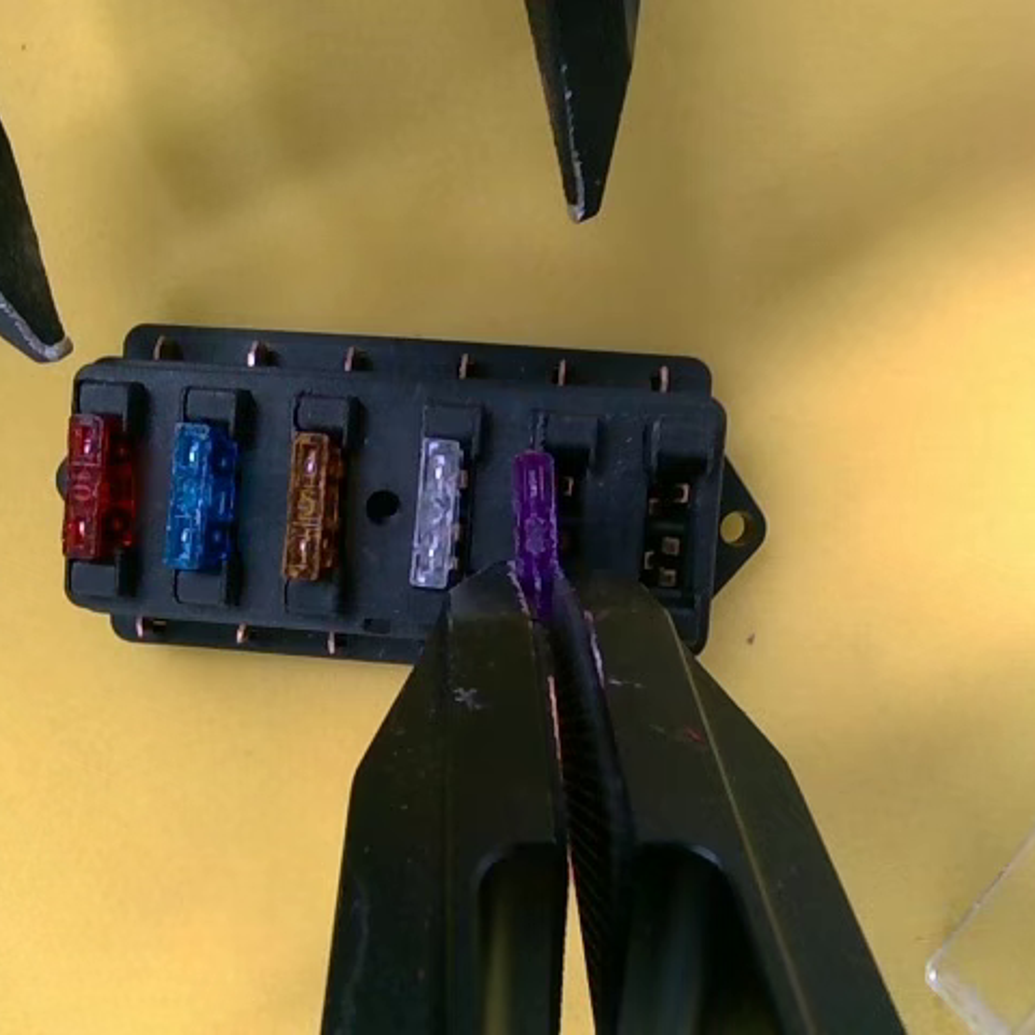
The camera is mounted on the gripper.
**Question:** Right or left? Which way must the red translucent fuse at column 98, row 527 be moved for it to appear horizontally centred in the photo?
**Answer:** Right.

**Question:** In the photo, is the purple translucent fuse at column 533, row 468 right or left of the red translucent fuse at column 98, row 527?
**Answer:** Right.

